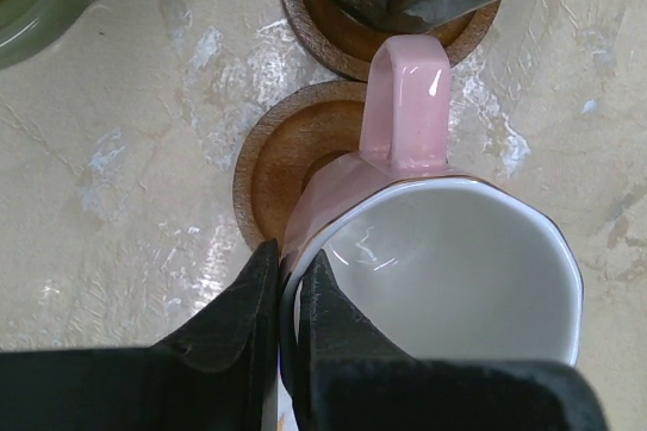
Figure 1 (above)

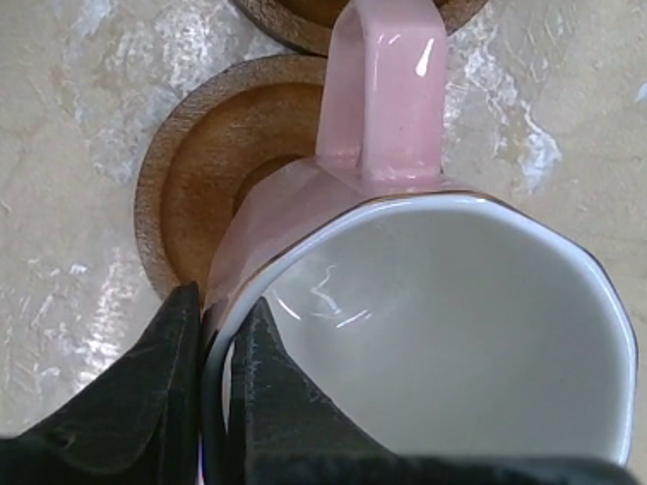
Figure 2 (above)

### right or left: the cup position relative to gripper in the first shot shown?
right

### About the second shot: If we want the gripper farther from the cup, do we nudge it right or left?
left

